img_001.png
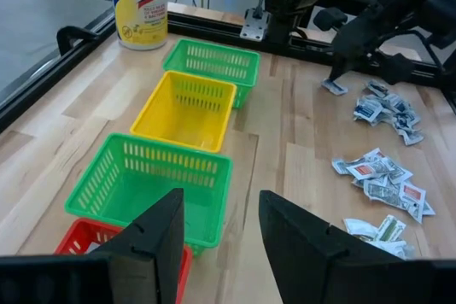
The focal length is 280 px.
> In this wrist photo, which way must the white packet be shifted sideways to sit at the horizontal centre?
Left.
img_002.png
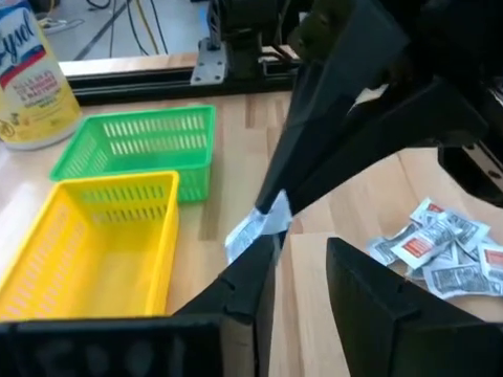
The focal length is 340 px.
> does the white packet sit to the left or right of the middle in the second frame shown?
Right.
